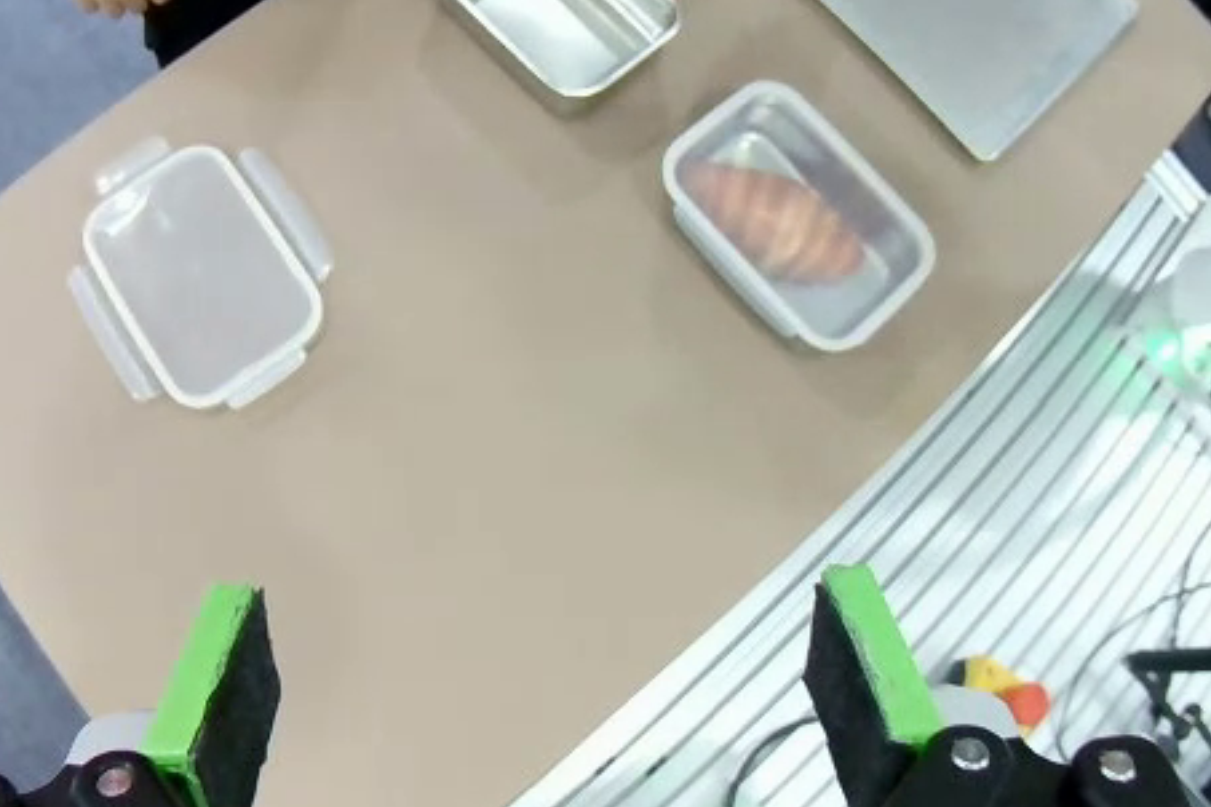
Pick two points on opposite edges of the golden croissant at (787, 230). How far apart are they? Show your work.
Actual span: about 12.3 cm
Edges: (721, 164), (836, 279)
Span in the image = sqrt((836 - 721)^2 + (279 - 164)^2) = 163 px
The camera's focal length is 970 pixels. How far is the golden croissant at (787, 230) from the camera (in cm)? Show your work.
Distance = focal length * actual span / span in the image = 970 * 12.3 / 163 = 73.2 cm
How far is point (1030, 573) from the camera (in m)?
0.800
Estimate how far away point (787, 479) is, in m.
0.670
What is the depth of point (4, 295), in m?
0.670
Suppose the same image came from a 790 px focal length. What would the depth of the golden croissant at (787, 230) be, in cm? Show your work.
Distance = focal length * actual span / span in the image = 790 * 12.3 / 163 = 59.6 cm
